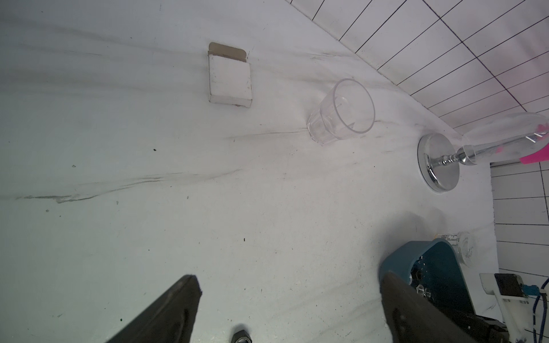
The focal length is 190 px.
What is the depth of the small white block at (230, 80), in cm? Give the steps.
True span ≈ 6.1 cm
Opposite edges: (209, 81), (251, 80)
Span in the image = √((251 − 209)² + (81 − 80)²) = 42 px
Depth = focal length × true span ÷ span in the image = 190 × 6.1 ÷ 42 = 27.6 cm
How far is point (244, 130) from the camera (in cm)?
30.3
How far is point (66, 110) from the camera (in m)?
0.217
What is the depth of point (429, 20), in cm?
37.9
